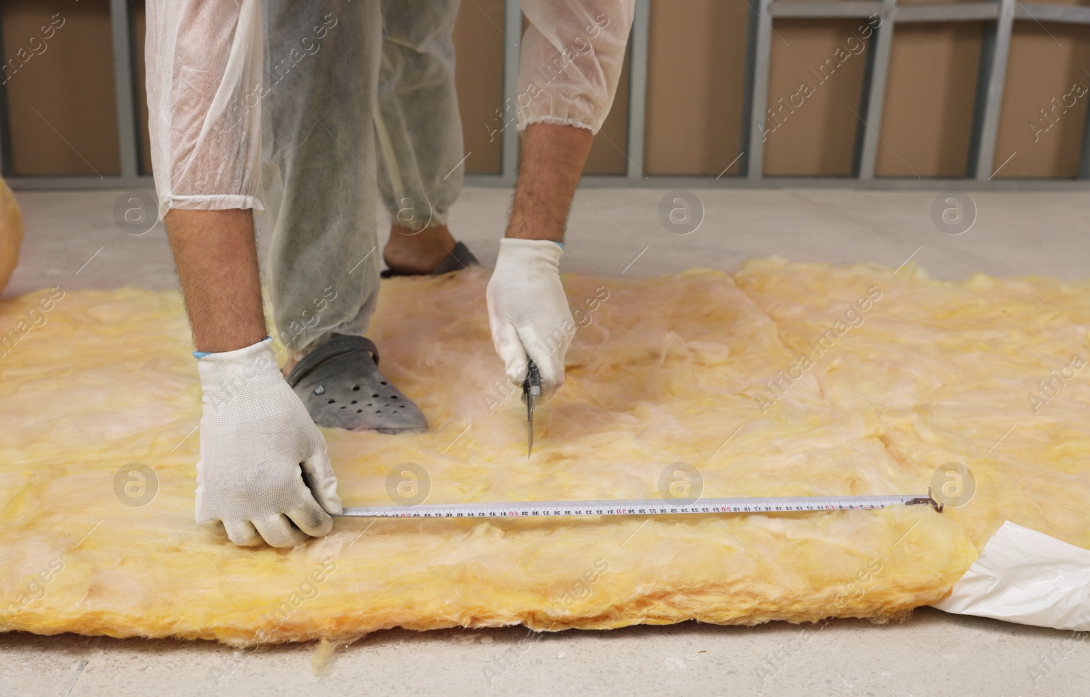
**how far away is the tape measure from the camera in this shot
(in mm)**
The tape measure sits about 1151 millimetres away.

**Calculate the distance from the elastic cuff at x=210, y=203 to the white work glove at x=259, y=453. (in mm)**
approx 217 millimetres

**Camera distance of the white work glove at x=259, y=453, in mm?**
Depth: 1088 millimetres.

